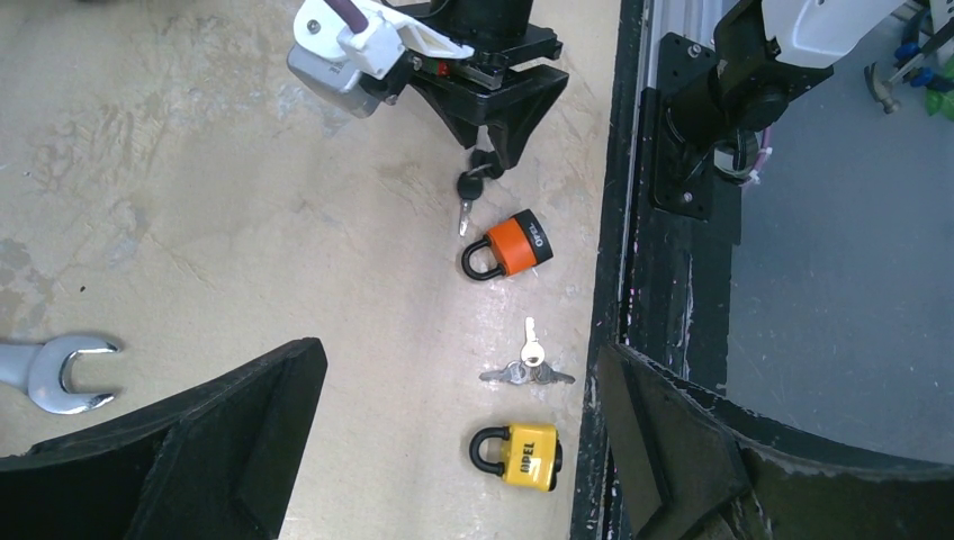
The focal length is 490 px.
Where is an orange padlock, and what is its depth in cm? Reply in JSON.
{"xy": [518, 242], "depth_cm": 39.3}
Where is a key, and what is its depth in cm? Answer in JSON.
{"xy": [531, 353], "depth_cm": 40.1}
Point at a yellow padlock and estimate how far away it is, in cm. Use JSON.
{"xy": [531, 450], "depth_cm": 36.0}
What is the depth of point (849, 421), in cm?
50.1
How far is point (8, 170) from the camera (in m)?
0.31
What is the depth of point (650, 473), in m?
0.10
